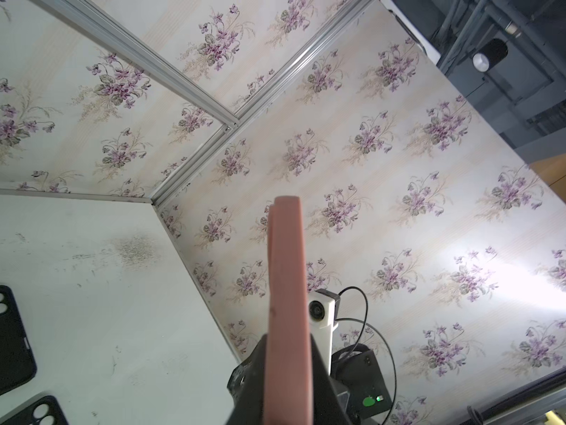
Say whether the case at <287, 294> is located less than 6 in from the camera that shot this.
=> Yes
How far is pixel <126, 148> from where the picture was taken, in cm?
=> The distance between the lens and pixel <126, 148> is 64.5 cm.
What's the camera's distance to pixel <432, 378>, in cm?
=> Pixel <432, 378> is at a depth of 65.3 cm.
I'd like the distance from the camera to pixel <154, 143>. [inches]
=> The distance from the camera to pixel <154, 143> is 27.2 in.
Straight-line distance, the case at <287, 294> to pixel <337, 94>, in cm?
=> In the real scene, the case at <287, 294> and pixel <337, 94> are separated by 76.9 cm, point to point.
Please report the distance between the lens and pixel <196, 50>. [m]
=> From the viewpoint of this photo, pixel <196, 50> is 0.546 m away.
